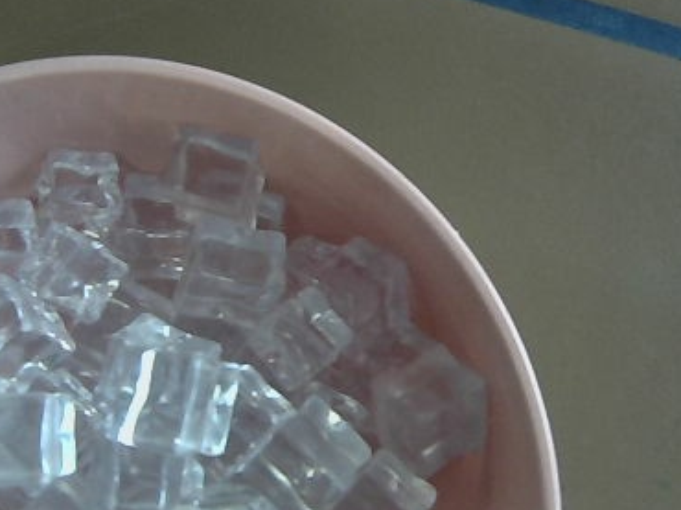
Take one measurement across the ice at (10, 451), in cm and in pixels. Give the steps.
Actual size ~ 2.3 cm
Endpoints: (10, 394), (10, 486)
Apparent size = 486 - 394 = 92 px
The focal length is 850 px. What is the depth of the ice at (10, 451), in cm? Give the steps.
Depth = focal length * actual size / apparent size = 850 * 2.3 / 92 = 21.2 cm
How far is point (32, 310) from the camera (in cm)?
22.7
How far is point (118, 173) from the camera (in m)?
0.237
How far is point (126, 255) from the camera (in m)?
0.234
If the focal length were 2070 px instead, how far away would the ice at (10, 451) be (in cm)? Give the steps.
Depth = focal length * actual size / apparent size = 2070 * 2.3 / 92 = 51.8 cm
